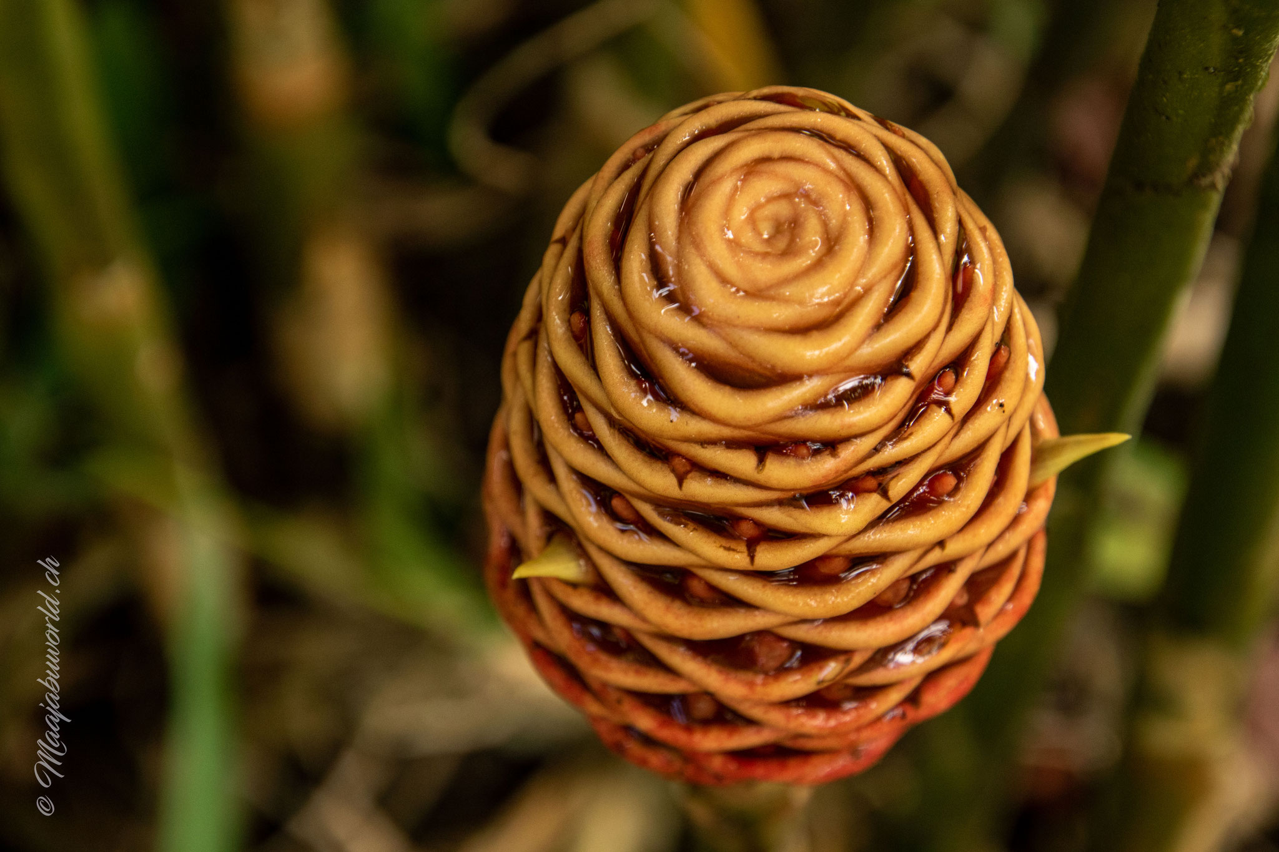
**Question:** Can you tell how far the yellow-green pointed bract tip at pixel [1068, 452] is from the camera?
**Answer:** 195mm from the camera.

